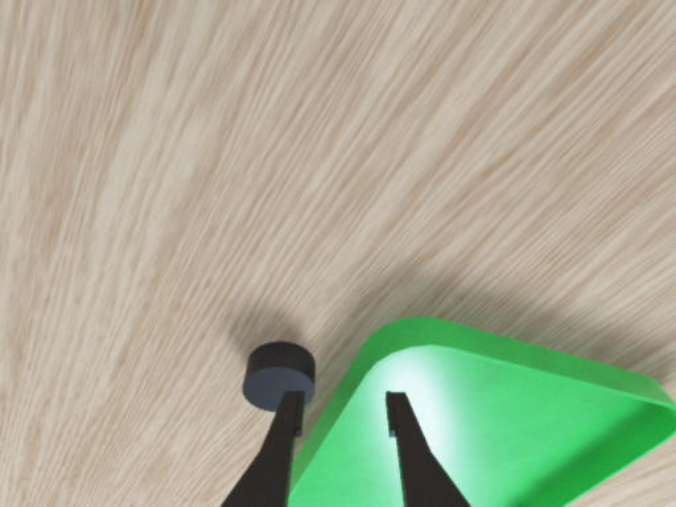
How far is the cap at pixel (277, 374) beyond the surface at (547, 209) as seen from the camera?
A: 28 mm
B: 13 mm
Answer: A
Camera-wise, the tray at pixel (479, 420) or the surface at (651, 36), which is closer?
A: the tray at pixel (479, 420)
B: the surface at (651, 36)
Answer: B
Find the depth of the surface at (108, 116).
A: 135 mm
B: 51 mm
C: 31 mm
D: 83 mm
Answer: A
Which is further into the scene, the surface at (213, 457) or the surface at (487, 275)?
A: the surface at (487, 275)
B: the surface at (213, 457)
Answer: B
Which is farther from the spot the photo was taken from, the surface at (235, 46) or the surface at (89, 313)?
A: the surface at (235, 46)
B: the surface at (89, 313)
Answer: B
